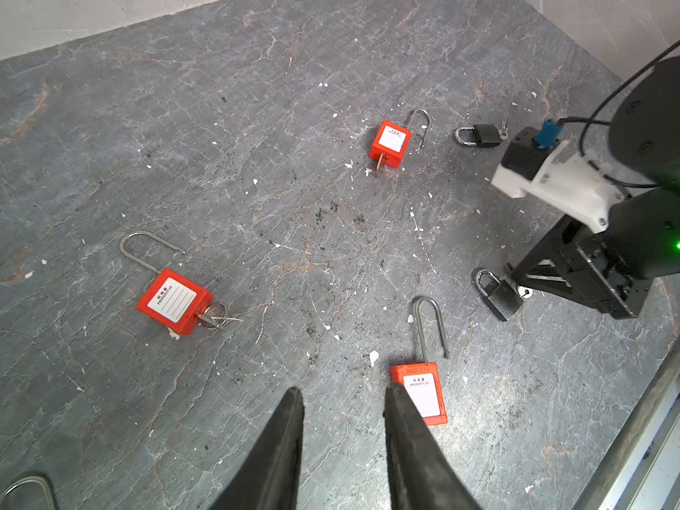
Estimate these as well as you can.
- the red padlock at pixel x=177, y=301 left/right from fingers: 14.2 cm left
- the small black padlock at pixel x=502, y=298 lateral offset from jaws: 16.7 cm right
- fingertip plane to the small black padlock at pixel x=502, y=298: 17.7 cm
- gripper advance needed to reach the red padlock at pixel x=177, y=301: 13.8 cm
